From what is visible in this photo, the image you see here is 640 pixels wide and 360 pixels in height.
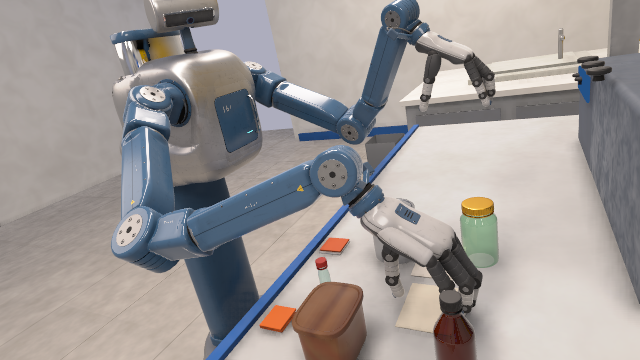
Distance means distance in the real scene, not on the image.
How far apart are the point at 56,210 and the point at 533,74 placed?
5658 millimetres

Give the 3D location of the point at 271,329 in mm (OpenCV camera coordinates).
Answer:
(-91, 281, 727)

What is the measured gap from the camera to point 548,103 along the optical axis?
7.921ft

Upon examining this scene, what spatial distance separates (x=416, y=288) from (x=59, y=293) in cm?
319.2

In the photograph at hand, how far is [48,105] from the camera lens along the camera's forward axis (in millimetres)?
5440

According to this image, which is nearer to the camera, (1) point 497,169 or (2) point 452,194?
(2) point 452,194

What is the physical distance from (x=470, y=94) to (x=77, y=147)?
563.8cm

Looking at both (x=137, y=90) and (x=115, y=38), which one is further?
(x=115, y=38)

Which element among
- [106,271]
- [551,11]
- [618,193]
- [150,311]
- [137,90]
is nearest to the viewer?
[618,193]

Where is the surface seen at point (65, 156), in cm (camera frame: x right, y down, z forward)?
(-371.0, -34.3, 563.3)

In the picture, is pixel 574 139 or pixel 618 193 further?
pixel 574 139

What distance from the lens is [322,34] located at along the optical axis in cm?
532.8

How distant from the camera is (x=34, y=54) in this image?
5.291m

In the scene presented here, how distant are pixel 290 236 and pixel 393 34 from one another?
7.735 feet

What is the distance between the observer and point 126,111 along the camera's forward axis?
1071 millimetres

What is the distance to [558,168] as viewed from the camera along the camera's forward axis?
45.33 inches

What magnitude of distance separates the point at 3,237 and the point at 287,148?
11.983 feet

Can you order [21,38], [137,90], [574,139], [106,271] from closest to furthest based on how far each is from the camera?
[137,90], [574,139], [106,271], [21,38]

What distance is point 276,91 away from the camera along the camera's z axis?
4.705ft

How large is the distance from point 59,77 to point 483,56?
227.42 inches

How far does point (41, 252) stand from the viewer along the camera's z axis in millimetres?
3838

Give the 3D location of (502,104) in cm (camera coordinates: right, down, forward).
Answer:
(119.5, -49.5, 253.1)

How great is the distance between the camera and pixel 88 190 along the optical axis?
5797 millimetres
